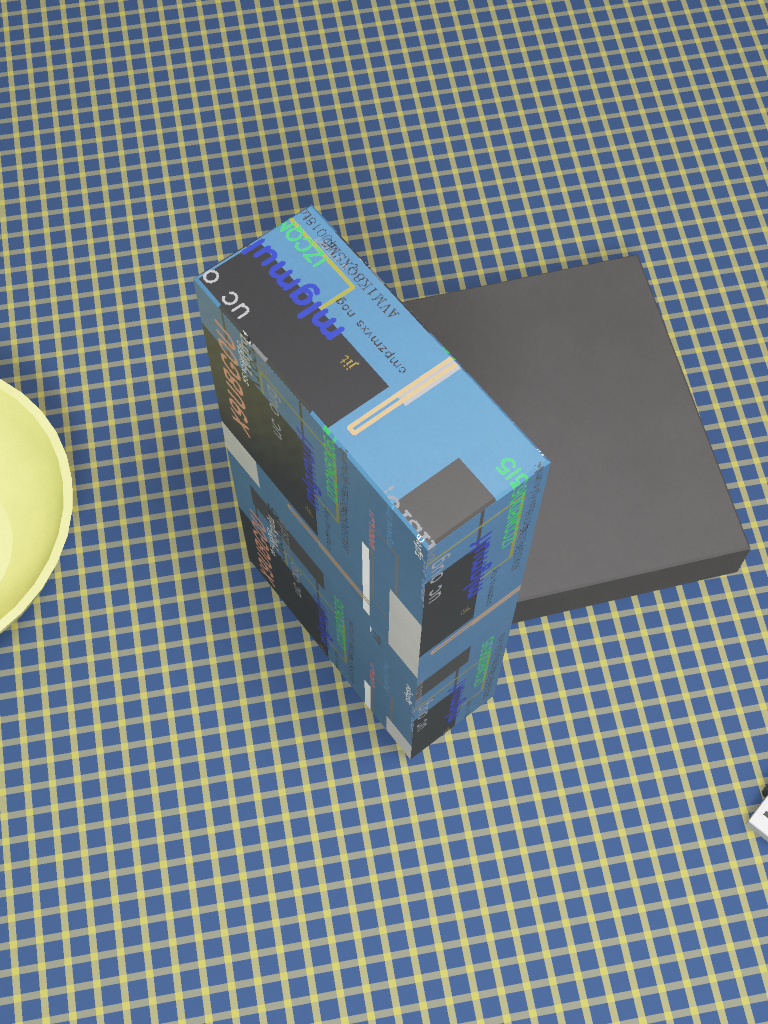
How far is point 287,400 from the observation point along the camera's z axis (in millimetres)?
344

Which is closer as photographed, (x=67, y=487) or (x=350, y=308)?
(x=350, y=308)

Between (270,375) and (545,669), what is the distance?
0.620ft

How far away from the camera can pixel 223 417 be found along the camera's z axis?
0.411 m

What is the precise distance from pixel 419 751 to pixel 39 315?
22.2cm

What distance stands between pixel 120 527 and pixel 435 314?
0.449 ft

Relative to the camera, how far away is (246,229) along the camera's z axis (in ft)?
1.861

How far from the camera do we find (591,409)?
50.9 centimetres

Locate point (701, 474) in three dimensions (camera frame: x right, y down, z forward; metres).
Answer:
(0.109, -0.013, 0.498)

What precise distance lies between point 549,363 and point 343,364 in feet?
0.626

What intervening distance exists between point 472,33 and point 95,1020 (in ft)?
1.360

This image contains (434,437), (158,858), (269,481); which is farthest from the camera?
(158,858)

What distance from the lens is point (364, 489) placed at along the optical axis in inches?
13.15

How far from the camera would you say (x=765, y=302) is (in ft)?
1.819

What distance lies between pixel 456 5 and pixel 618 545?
0.874ft

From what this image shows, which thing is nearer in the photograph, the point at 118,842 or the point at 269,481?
the point at 269,481

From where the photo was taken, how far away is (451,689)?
0.438m

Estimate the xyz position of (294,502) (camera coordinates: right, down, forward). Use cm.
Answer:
(-2.5, -0.3, 40.0)

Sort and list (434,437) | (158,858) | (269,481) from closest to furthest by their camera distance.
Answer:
(434,437)
(269,481)
(158,858)

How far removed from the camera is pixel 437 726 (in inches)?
18.31

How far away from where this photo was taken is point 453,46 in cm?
60.7

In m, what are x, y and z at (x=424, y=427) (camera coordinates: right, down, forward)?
(0.009, -0.019, 0.333)

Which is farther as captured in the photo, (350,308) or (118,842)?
(118,842)
